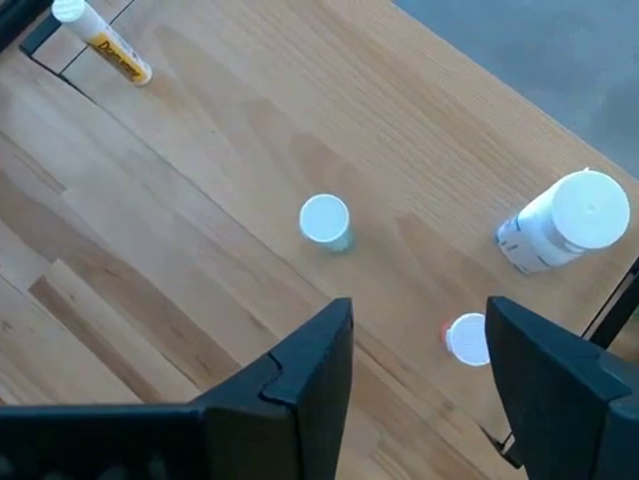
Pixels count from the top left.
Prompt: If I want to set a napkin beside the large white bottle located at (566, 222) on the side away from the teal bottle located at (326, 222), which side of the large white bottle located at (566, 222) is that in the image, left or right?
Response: right

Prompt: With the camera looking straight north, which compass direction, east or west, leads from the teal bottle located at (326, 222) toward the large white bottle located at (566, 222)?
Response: east

